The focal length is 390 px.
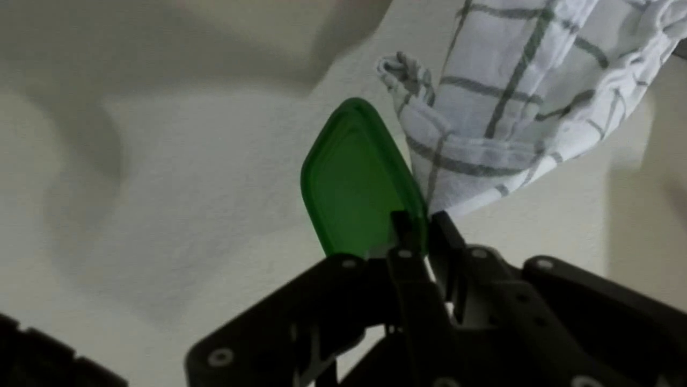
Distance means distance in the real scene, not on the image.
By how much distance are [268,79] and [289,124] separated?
0.159 ft

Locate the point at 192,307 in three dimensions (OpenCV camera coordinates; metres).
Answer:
(-0.158, 0.115, 0.405)

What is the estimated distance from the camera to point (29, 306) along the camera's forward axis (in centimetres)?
36.8

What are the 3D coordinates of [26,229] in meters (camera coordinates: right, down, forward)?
(-0.291, 0.031, 0.359)

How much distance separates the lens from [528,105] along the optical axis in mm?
162

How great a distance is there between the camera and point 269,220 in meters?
0.412

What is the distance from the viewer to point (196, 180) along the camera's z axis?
389 mm

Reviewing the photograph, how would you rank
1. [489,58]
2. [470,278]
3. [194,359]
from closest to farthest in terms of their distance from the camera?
[194,359]
[470,278]
[489,58]

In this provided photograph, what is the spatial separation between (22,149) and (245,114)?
0.644 ft

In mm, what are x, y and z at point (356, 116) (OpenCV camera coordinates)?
(5, -36, 178)

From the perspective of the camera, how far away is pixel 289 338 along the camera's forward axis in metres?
0.091

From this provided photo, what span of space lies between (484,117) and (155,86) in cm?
32.2

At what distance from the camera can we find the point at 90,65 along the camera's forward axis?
356 mm

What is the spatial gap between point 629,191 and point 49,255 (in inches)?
25.50

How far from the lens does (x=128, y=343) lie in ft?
1.294

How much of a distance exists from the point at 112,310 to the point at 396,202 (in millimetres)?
347

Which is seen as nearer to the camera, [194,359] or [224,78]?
[194,359]

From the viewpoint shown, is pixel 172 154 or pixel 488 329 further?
pixel 172 154

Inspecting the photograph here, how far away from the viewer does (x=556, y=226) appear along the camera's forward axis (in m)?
0.471

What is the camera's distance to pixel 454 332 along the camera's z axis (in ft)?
0.281

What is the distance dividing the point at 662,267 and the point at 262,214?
0.534 metres

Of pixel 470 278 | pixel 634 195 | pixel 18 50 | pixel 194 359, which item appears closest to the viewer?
pixel 194 359

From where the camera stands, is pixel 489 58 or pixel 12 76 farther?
pixel 12 76
